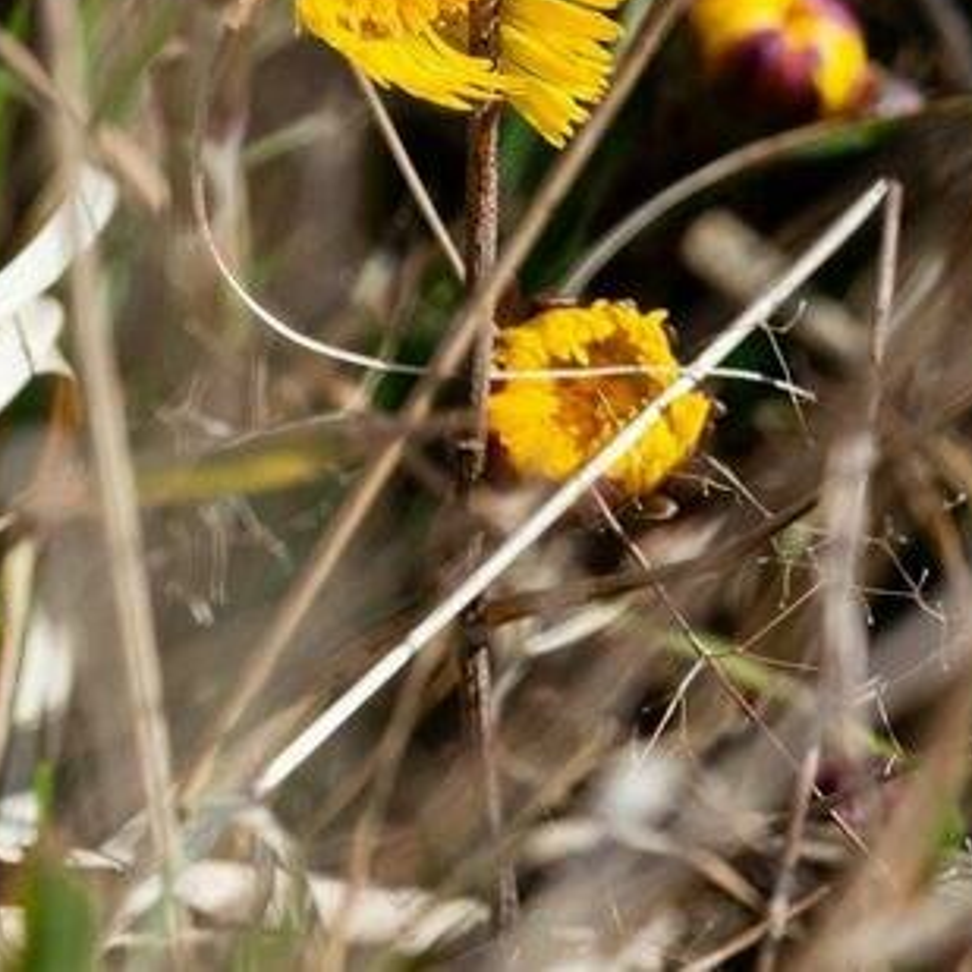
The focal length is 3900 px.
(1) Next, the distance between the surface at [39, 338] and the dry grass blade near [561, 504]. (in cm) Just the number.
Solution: 4.9
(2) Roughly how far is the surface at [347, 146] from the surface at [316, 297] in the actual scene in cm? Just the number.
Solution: 1.4
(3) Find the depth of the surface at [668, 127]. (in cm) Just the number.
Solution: 35.2
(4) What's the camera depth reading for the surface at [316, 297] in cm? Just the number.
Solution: 33.5
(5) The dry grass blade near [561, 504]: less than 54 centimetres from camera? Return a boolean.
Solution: True
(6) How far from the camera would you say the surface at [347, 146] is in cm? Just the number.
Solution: 33.9
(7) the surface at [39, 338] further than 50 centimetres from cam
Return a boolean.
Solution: False
